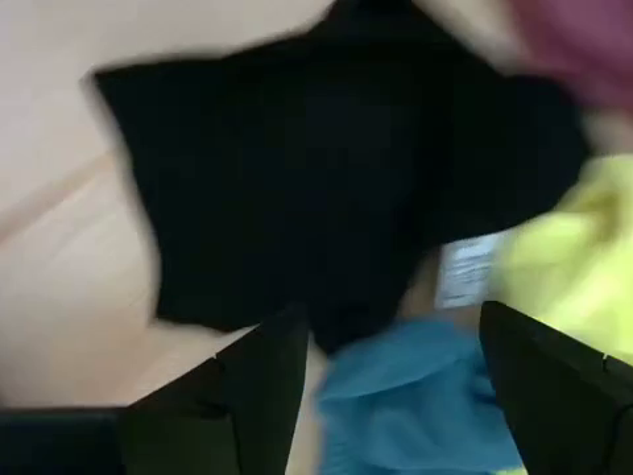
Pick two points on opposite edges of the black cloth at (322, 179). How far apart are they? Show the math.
Physical span ≈ 21.0 cm
Endpoints: (153, 230), (575, 105)
Apparent span = sqrt((575 - 153)^2 + (230 - 105)^2) = 440 px
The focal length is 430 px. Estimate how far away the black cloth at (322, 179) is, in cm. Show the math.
Distance = focal length * physical span / apparent span = 430 * 21.0 / 440 = 20.5 cm
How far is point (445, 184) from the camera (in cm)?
21.1
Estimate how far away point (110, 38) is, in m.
0.201
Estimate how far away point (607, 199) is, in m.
0.187
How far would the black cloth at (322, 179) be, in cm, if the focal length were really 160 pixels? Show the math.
Distance = focal length * physical span / apparent span = 160 * 21.0 / 440 = 7.6 cm
